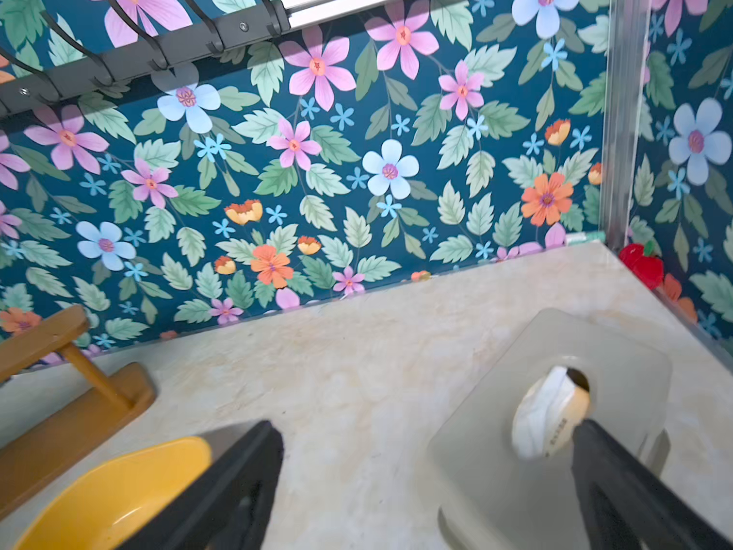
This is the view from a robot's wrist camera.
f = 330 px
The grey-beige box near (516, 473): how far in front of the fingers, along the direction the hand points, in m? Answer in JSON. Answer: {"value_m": 0.066}
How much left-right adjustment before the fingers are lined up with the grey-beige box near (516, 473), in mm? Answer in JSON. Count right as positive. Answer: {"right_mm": 68}
